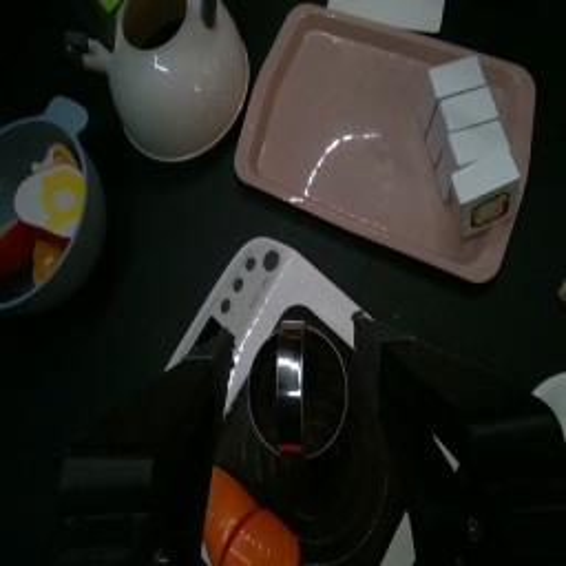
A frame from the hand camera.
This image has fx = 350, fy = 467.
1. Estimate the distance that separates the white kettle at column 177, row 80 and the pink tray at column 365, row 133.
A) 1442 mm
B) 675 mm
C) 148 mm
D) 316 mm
C)
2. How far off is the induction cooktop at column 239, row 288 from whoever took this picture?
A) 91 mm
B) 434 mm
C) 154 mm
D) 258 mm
D)
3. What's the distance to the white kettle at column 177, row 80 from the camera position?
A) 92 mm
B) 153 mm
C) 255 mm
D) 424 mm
C)
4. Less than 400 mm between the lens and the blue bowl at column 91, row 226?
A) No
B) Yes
B)
